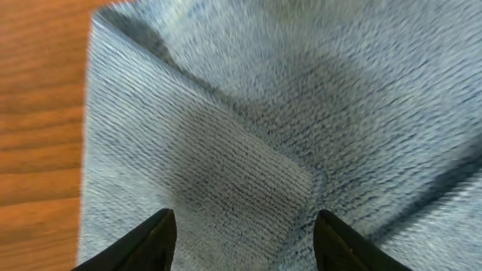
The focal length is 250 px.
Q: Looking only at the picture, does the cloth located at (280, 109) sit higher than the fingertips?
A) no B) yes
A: B)
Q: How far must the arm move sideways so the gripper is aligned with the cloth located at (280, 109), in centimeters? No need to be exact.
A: 2 cm right.
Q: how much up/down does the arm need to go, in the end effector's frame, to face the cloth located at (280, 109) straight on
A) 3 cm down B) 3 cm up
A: B)
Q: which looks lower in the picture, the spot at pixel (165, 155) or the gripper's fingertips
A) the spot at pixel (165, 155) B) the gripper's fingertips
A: B)
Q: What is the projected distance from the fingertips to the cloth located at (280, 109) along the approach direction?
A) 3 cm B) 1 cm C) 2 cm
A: A)
